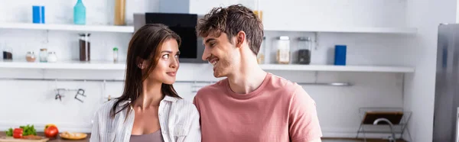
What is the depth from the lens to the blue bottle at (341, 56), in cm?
388.7
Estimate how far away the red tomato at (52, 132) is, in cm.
368.6
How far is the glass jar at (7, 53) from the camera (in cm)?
377.3
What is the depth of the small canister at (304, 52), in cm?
387.9
